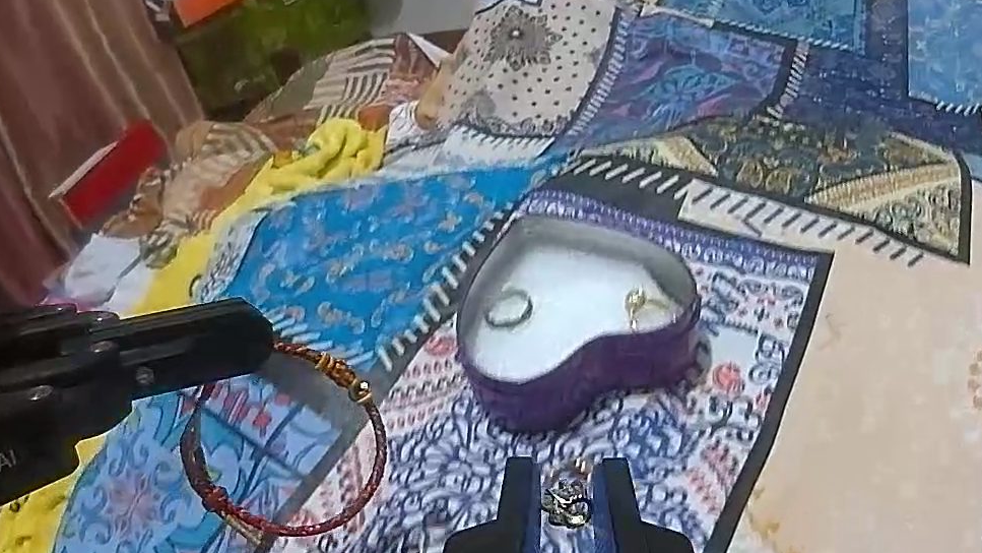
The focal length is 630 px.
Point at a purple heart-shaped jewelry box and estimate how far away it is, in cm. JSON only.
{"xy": [577, 279], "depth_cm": 28.2}
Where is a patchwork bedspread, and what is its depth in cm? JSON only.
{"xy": [927, 421], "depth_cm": 22.4}
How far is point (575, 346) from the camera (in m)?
0.25
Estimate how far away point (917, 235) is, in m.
0.29
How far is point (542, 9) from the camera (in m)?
0.68
